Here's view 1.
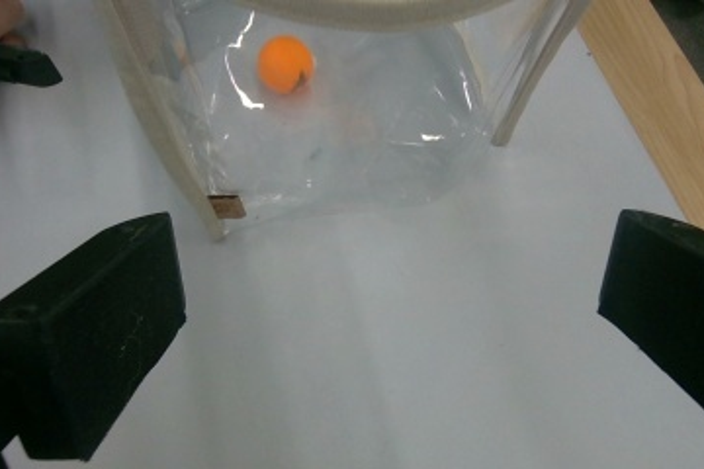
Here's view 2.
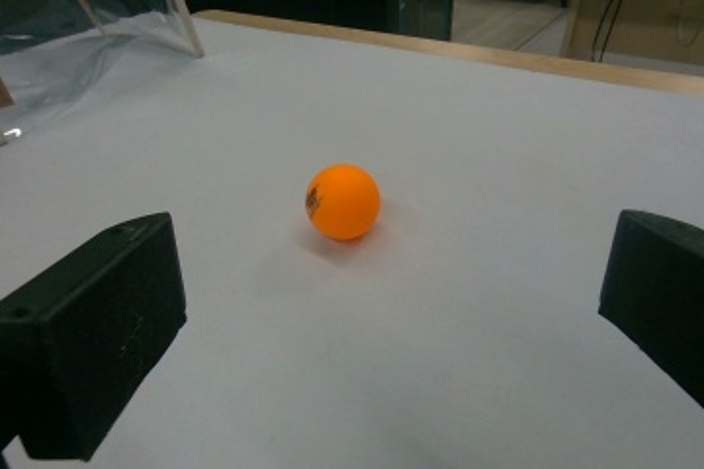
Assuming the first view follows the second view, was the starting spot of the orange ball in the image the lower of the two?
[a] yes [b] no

a

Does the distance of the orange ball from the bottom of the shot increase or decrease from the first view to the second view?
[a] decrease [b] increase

a

